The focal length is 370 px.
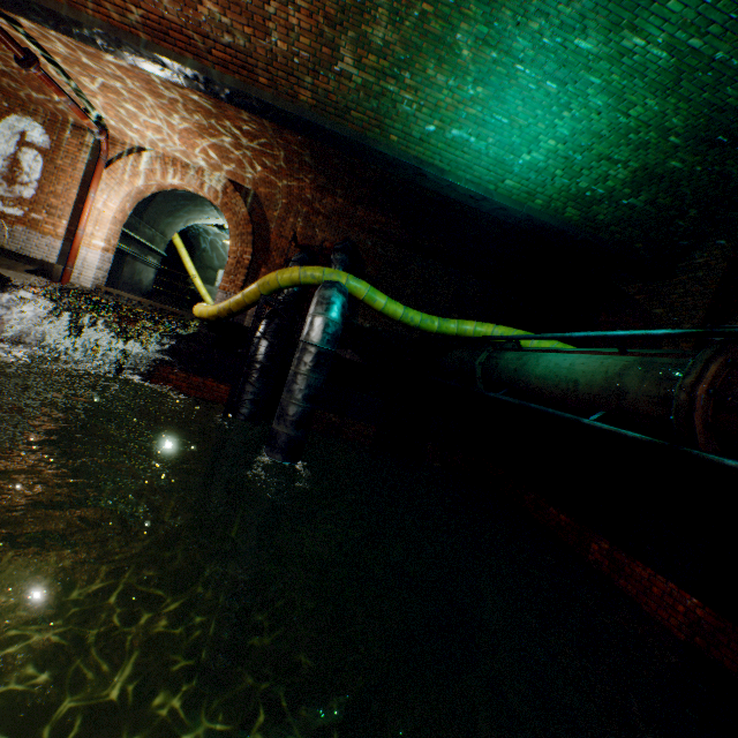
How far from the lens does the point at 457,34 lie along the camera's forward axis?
4316 millimetres

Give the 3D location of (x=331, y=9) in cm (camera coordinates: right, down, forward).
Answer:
(-46, -438, 450)

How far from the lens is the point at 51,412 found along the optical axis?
8.36 metres

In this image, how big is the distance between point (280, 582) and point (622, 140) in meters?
10.4

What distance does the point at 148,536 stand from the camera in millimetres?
8367

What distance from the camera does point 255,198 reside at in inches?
419

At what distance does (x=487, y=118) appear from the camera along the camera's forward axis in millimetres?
5348

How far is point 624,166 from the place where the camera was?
216 inches

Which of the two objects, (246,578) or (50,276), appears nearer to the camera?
(246,578)

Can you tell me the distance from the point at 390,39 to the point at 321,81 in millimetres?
1314

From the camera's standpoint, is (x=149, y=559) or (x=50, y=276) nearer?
(x=149, y=559)

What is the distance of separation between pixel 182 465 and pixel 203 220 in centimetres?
1131

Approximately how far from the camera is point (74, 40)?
647 centimetres

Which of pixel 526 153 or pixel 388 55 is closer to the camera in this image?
pixel 388 55

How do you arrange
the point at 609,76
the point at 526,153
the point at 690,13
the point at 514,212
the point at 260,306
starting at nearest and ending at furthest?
the point at 690,13, the point at 609,76, the point at 526,153, the point at 514,212, the point at 260,306

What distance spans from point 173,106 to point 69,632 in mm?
10319

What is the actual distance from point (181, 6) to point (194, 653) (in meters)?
10.2

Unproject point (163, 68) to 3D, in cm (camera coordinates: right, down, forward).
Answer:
(-333, -485, 596)

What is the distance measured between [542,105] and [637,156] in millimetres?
1609

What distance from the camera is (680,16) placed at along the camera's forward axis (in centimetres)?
337

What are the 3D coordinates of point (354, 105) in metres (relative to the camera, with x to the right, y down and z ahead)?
(-0.22, -4.11, 5.75)

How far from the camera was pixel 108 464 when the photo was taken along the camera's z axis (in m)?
8.45

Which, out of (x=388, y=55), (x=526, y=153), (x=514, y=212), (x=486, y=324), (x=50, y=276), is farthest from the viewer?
(x=50, y=276)
